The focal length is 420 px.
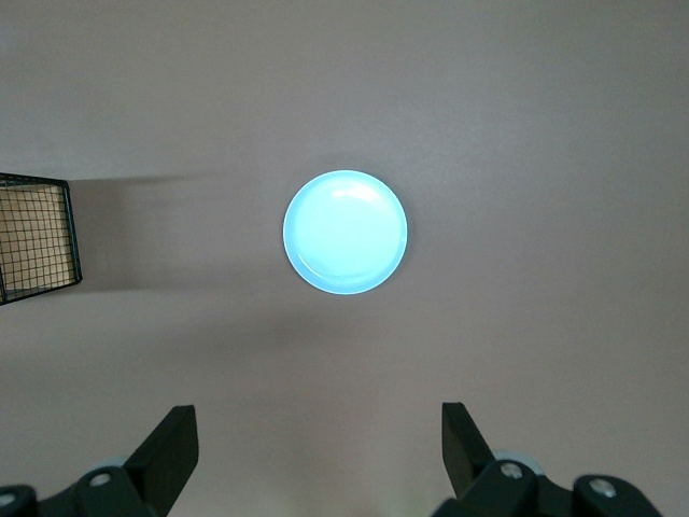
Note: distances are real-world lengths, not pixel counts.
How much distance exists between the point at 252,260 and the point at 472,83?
418 mm

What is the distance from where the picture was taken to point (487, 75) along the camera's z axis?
23.67 inches

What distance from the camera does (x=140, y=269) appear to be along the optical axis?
2.115 feet

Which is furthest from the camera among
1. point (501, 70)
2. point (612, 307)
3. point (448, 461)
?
point (612, 307)

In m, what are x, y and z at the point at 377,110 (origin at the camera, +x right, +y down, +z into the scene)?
(0.044, -0.220, 0.610)

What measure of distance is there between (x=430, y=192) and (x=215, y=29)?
0.391 meters

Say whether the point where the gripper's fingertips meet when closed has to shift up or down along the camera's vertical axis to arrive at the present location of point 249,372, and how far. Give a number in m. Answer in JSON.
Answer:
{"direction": "down", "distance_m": 0.119}

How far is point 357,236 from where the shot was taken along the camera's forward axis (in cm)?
63.3

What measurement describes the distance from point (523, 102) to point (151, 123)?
0.550m

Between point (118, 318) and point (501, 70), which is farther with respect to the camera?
point (118, 318)

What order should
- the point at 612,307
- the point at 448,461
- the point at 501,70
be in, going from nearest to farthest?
the point at 448,461 < the point at 501,70 < the point at 612,307

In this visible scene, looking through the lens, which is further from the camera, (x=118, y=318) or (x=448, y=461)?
(x=118, y=318)

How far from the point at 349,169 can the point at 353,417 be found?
1.291ft

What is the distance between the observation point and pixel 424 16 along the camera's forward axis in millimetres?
591

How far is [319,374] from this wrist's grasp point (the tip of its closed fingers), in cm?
51.7

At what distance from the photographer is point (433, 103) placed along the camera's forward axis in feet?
1.993

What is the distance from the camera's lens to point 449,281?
64.3 centimetres

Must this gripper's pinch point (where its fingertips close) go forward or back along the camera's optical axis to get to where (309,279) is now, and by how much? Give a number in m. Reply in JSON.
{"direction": "forward", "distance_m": 0.469}

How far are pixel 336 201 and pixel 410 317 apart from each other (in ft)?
0.696

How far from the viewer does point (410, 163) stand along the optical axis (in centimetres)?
62.0

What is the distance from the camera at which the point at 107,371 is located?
667 millimetres

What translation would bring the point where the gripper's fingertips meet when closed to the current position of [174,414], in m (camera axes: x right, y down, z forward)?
(-0.047, -0.008, -0.024)

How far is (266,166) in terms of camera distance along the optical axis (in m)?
0.623

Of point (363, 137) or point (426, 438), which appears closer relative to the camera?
point (363, 137)

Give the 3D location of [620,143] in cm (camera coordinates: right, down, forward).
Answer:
(40.5, -17.3, 61.2)

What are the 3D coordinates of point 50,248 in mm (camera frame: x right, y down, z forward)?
(-431, -17, 598)

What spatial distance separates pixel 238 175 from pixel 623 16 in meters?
0.600
